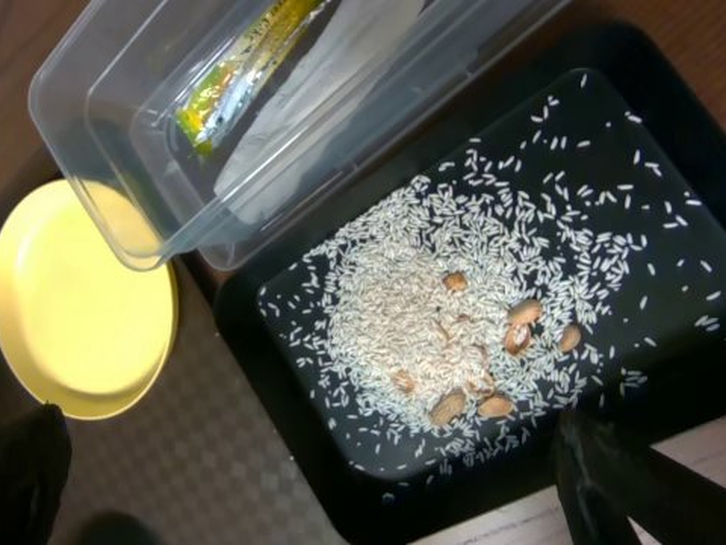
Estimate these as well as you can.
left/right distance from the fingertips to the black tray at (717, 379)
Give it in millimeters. 207 millimeters right.
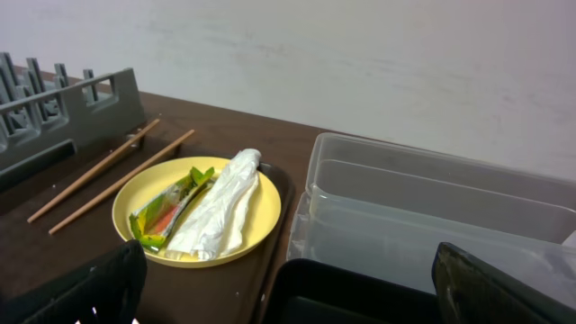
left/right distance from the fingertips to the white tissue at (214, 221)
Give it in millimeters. 74 millimeters left.
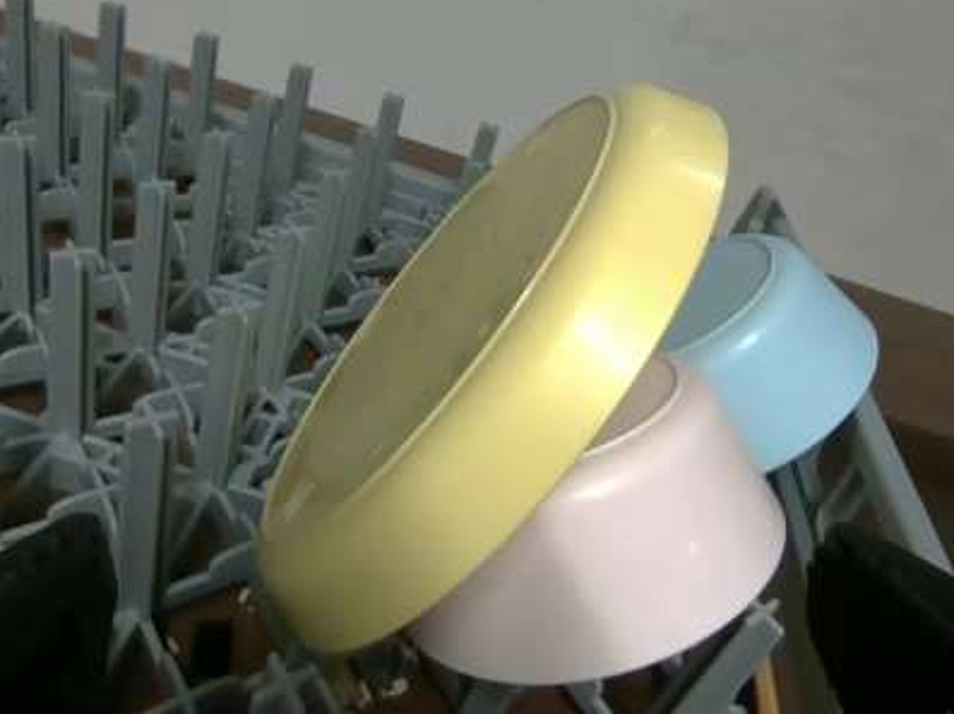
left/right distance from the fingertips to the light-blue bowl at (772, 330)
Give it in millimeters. 107 millimeters right.
